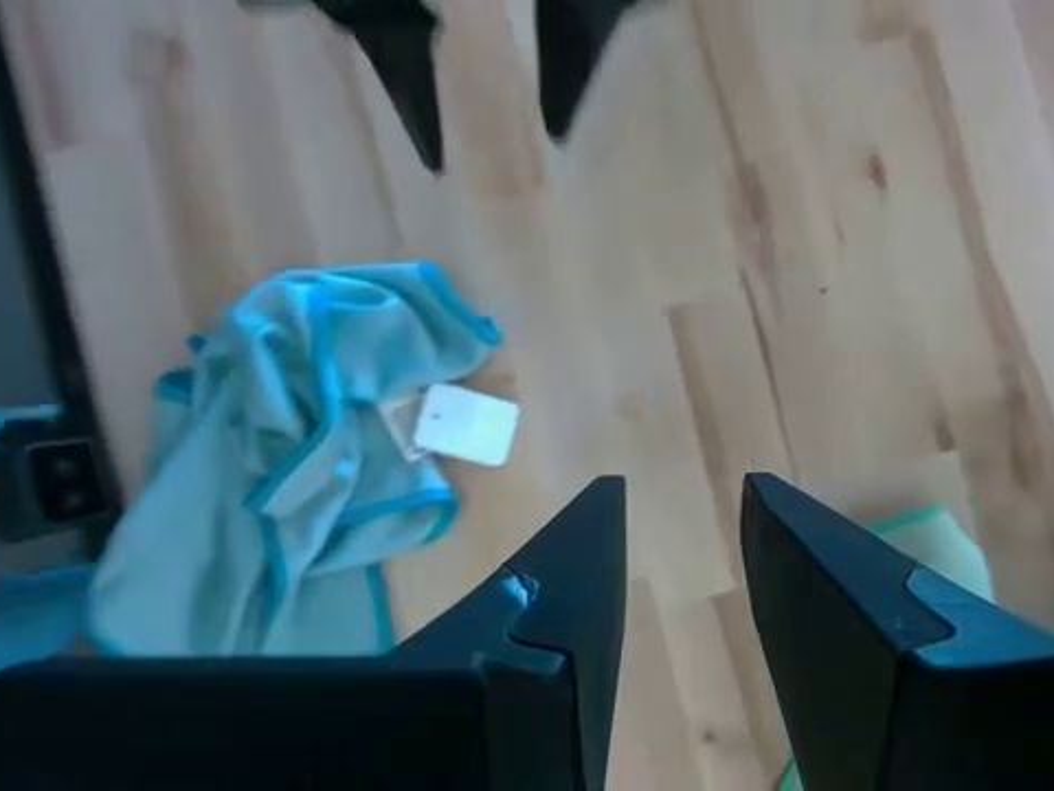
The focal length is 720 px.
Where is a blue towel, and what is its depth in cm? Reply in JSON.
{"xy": [284, 484], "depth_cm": 34.5}
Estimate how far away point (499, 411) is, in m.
0.381
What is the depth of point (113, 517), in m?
0.380
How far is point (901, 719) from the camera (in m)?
0.060
